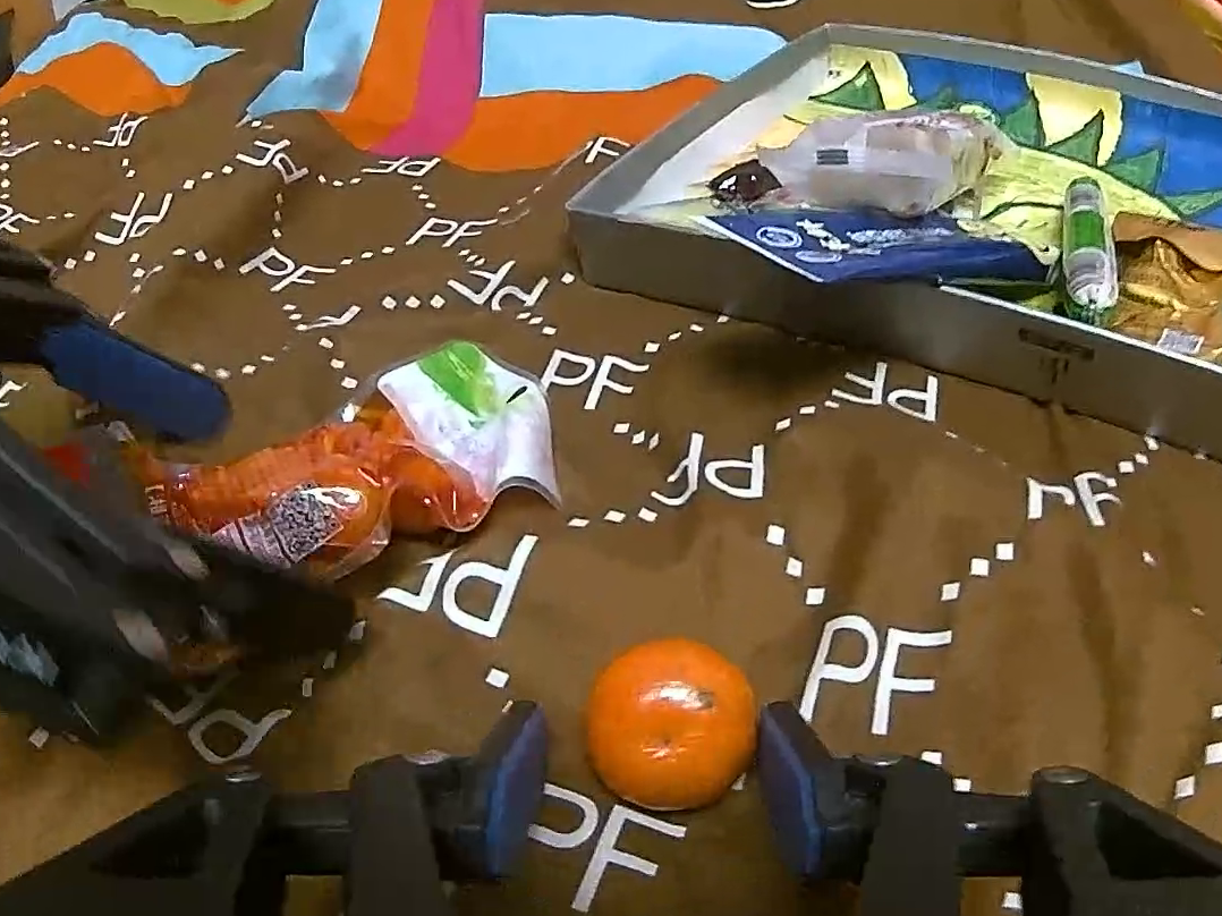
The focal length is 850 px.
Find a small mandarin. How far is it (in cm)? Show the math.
Position in the image: (670, 722)
Opposite edges: (671, 638), (671, 811)
Span in the image = 811 - 638 = 173 px
Real span ≈ 3.0 cm
Depth = focal length · real span / span in the image = 850 · 3.0 / 173 = 14.7 cm
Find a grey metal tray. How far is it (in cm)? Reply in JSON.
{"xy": [1210, 417], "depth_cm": 20.3}
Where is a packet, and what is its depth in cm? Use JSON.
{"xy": [327, 485], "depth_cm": 17.4}
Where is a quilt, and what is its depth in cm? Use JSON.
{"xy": [870, 556], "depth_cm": 19.3}
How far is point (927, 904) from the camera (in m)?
0.065
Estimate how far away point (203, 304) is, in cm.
26.5
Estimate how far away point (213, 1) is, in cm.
52.4
